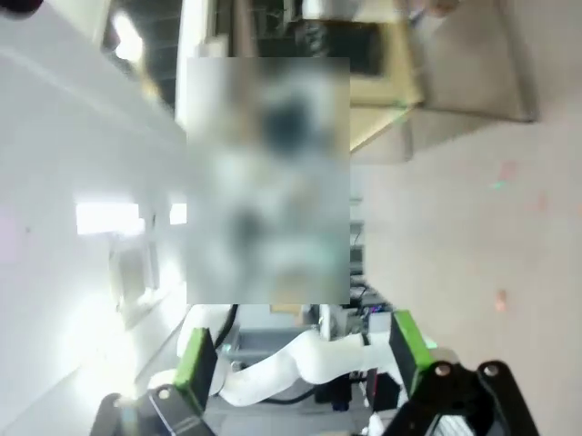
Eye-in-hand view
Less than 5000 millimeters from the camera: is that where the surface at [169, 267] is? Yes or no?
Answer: Yes
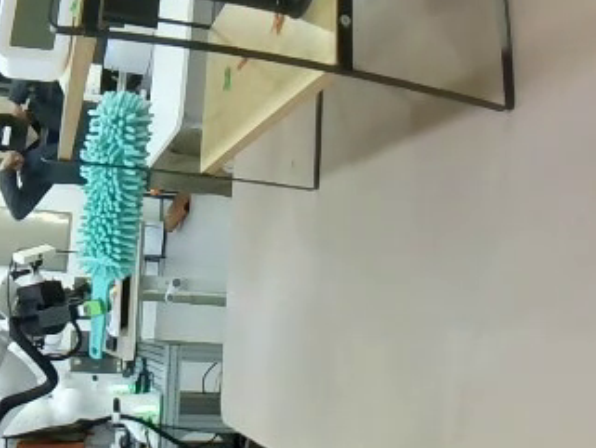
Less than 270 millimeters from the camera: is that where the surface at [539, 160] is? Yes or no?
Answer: No
